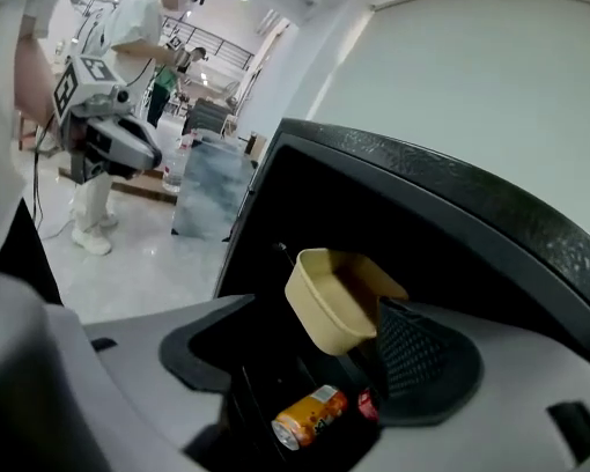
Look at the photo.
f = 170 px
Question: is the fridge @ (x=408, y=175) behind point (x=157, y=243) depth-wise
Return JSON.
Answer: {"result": false}

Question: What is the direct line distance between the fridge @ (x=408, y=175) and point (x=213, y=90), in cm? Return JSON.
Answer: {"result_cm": 695.1}

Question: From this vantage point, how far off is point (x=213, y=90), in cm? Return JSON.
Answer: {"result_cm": 438.7}

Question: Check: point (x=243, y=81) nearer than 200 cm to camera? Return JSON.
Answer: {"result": false}

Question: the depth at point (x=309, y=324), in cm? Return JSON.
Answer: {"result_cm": 15.9}

